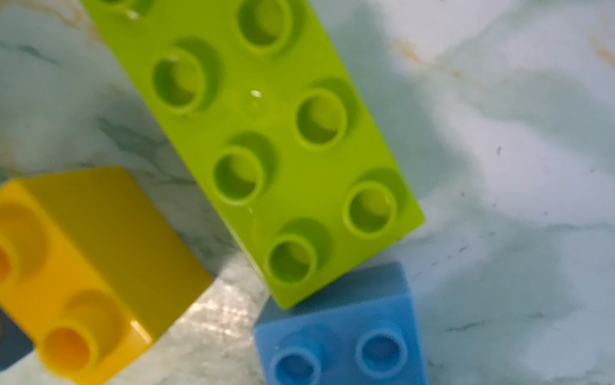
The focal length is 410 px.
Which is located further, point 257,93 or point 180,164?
point 180,164

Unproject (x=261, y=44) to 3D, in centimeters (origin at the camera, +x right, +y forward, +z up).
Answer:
(-0.7, 7.0, 2.2)

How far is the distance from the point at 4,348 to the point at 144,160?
49 millimetres

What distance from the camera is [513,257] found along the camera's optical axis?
0.089 meters

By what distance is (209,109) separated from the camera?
7.2 centimetres

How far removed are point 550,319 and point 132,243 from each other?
0.093 metres

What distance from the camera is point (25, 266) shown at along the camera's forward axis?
0.066 m

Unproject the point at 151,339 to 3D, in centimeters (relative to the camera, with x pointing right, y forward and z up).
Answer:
(-2.5, 6.8, -2.3)

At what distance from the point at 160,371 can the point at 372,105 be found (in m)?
0.077

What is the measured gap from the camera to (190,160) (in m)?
0.073

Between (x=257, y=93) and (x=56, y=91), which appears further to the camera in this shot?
(x=56, y=91)

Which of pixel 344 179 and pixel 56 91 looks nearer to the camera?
pixel 344 179

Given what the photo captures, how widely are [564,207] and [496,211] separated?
16 mm

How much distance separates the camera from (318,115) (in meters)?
0.071

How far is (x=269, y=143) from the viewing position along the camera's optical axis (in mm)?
72

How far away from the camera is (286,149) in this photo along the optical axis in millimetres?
71

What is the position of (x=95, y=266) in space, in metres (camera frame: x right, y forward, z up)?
(-0.033, 0.068, -0.011)

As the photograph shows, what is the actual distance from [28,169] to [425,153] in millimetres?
87

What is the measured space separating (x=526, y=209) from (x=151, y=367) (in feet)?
0.314

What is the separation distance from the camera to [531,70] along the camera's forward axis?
8.4cm

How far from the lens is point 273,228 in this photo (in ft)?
0.239
